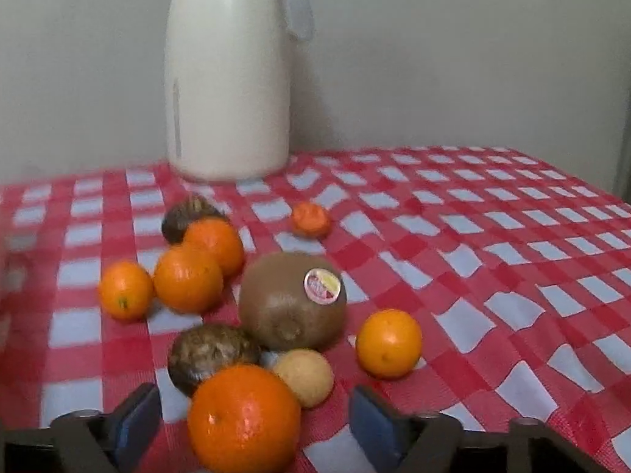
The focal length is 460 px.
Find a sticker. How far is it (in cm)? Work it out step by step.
Position in the image: (321, 283)
Endpoints: (304, 277), (338, 295)
Span in the image = √((338 − 304)² + (295 − 277)²) = 38 px
Physical span ≈ 1.8 cm
Depth = focal length × physical span / span in the image = 460 × 1.8 / 38 = 21.8 cm
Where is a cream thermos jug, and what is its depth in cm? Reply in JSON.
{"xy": [240, 3], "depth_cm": 34.1}
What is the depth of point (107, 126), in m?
0.482
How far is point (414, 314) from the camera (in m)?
0.240
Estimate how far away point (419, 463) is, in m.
0.078
